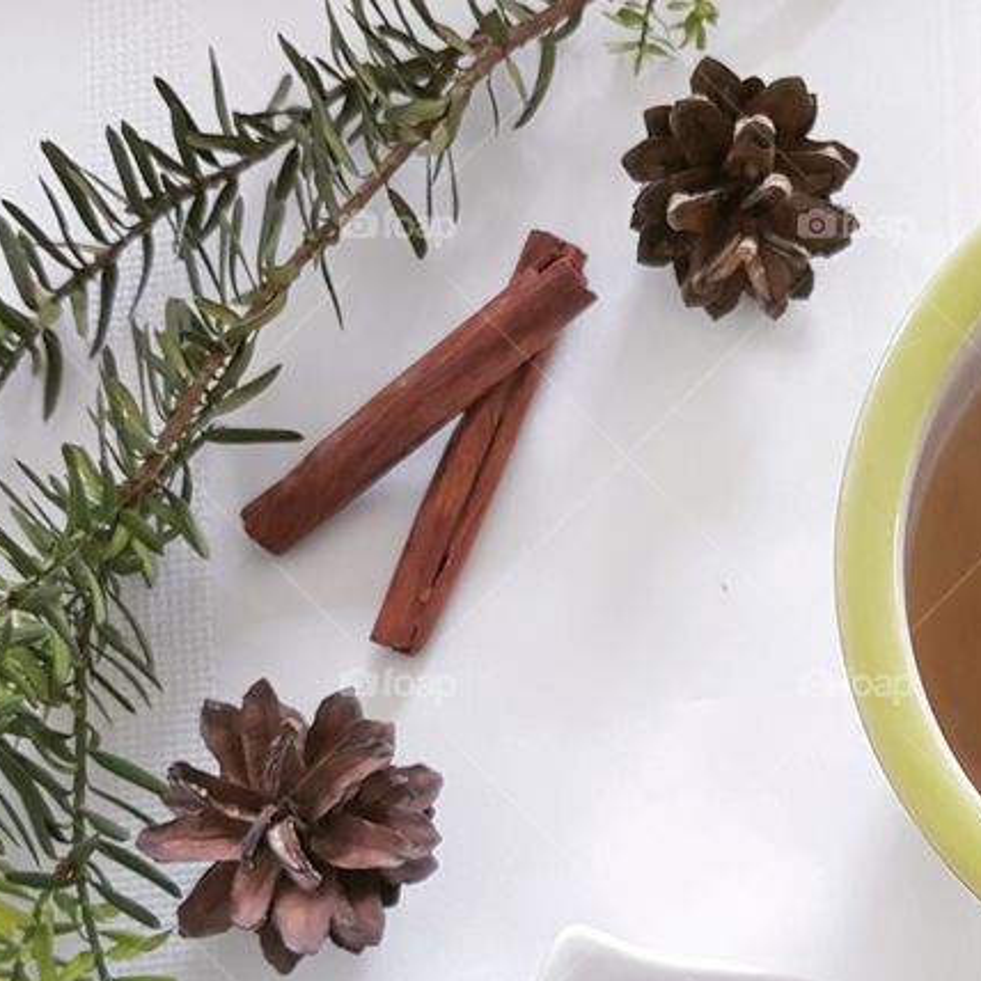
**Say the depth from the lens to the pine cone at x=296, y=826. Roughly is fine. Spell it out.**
sixteen inches

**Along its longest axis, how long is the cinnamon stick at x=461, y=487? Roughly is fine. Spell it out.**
two inches

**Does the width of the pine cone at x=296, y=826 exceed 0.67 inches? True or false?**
true

